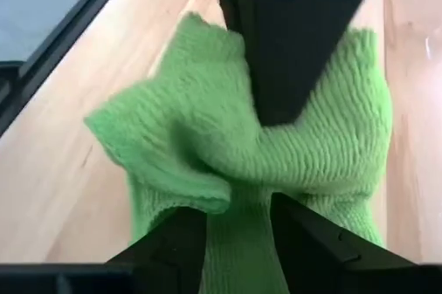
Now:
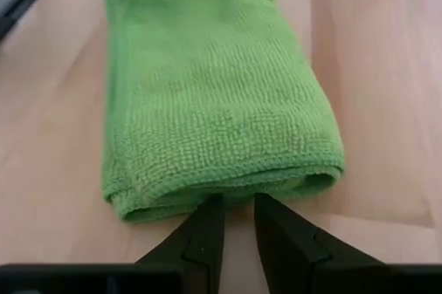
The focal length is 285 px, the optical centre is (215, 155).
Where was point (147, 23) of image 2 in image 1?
hidden
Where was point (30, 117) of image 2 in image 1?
out of view
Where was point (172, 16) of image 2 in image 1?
hidden
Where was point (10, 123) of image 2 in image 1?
out of view
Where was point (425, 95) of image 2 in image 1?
out of view
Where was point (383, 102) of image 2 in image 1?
out of view
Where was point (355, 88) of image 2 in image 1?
out of view
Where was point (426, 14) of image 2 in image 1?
out of view
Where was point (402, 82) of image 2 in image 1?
out of view
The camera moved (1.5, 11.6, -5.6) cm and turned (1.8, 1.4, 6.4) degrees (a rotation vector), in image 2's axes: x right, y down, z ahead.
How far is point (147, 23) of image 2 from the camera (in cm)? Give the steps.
In image 1: hidden, so can't triangulate
Estimated depth ≈ 14.5 cm
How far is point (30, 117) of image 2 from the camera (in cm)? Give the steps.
In image 1: out of view, so can't triangulate
Estimated depth ≈ 14.6 cm
